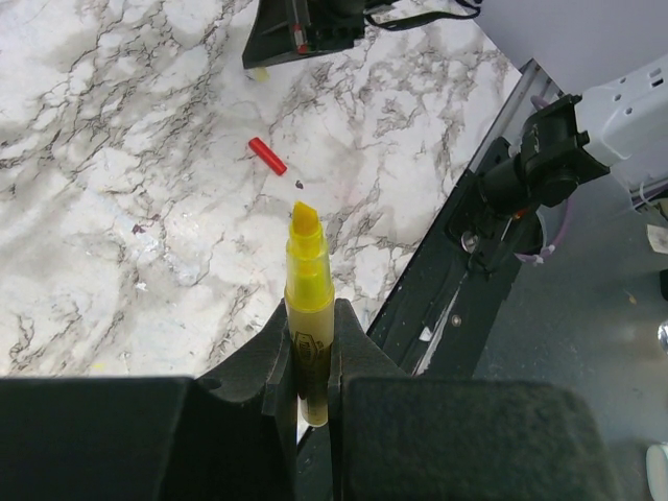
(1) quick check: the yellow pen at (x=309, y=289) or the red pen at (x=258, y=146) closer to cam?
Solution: the yellow pen
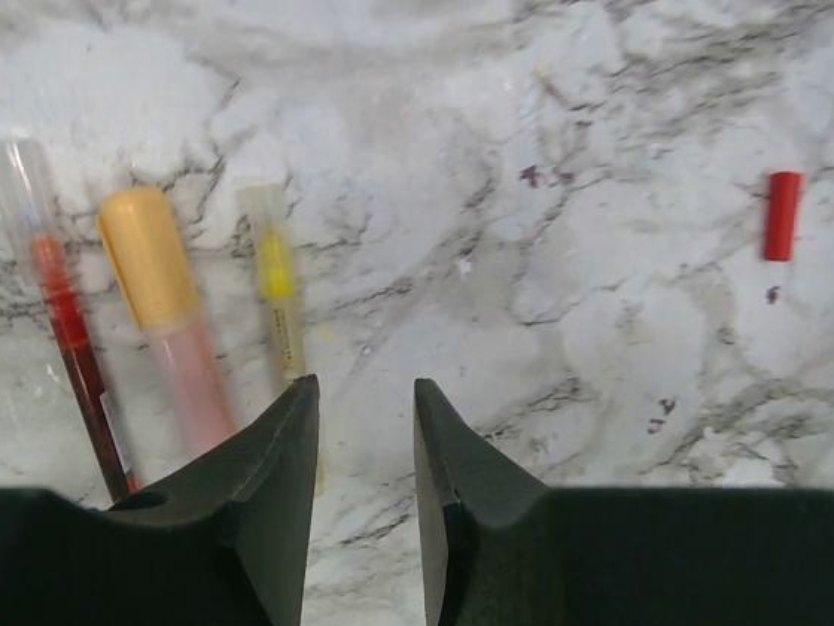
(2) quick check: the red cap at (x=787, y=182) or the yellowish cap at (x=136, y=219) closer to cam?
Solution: the yellowish cap
